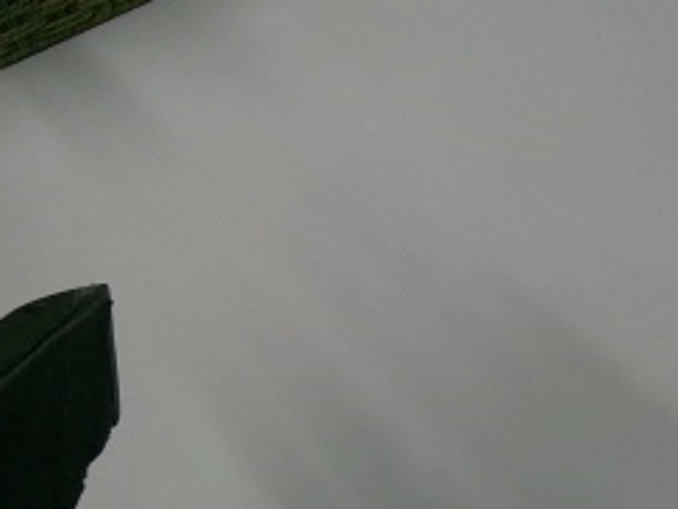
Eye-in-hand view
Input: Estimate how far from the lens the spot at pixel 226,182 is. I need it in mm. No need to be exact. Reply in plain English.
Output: Along the camera's viewing axis, the spot at pixel 226,182 is 285 mm out.
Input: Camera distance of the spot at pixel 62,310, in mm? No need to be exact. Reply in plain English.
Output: From the lens, the spot at pixel 62,310 is about 77 mm away.
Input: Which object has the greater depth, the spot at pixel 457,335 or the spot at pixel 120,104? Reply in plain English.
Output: Between the spot at pixel 457,335 and the spot at pixel 120,104, the one lying at greater depth is the spot at pixel 120,104.
